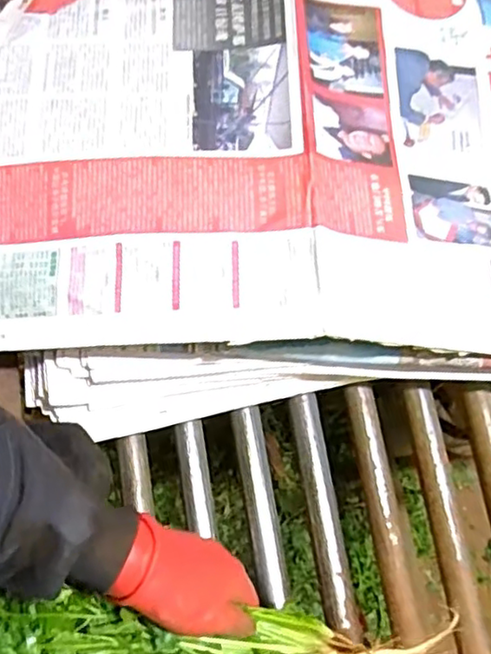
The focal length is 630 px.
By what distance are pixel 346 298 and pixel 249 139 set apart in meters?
0.15

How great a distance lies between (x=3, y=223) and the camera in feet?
1.53

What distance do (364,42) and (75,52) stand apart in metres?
0.23

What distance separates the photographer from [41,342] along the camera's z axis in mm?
440

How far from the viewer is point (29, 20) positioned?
53.7cm

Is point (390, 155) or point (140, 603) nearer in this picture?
point (140, 603)

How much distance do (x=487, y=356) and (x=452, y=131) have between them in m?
0.19

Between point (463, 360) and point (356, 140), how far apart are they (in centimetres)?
18.7

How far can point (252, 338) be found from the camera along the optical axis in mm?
429

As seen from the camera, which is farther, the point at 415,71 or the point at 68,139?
the point at 415,71

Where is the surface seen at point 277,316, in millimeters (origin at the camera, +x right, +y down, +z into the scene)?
(20, -5, 433)

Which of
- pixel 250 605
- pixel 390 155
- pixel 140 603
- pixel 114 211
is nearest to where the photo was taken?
pixel 140 603

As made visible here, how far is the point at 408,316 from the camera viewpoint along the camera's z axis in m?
0.46

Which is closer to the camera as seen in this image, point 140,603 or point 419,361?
point 140,603

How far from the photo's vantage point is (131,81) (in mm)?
510

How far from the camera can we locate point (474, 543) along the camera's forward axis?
49.89 inches

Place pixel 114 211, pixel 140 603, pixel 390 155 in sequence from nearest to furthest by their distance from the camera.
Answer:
pixel 140 603
pixel 114 211
pixel 390 155

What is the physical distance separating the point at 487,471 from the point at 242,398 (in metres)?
0.20

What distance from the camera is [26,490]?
31.2 cm

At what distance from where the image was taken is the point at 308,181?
1.560 feet

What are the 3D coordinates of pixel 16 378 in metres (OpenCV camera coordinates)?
(-0.183, 0.042, 0.486)

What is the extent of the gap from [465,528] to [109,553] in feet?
3.64

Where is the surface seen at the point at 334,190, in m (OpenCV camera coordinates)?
(0.063, -0.097, 0.481)
